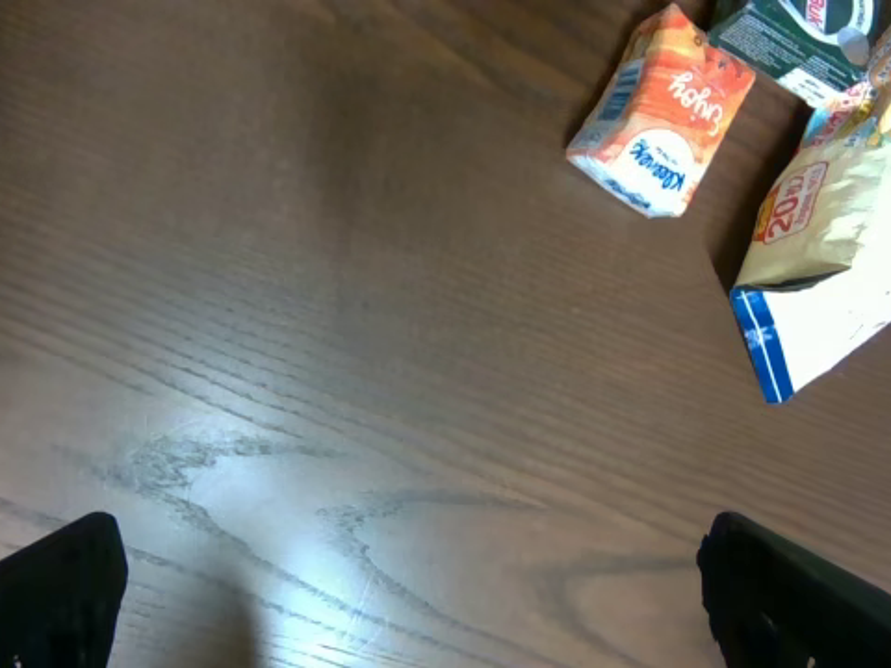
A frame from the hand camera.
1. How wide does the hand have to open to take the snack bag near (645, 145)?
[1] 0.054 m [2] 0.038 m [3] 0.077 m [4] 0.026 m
1
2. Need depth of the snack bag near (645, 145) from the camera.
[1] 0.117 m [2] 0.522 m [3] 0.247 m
3
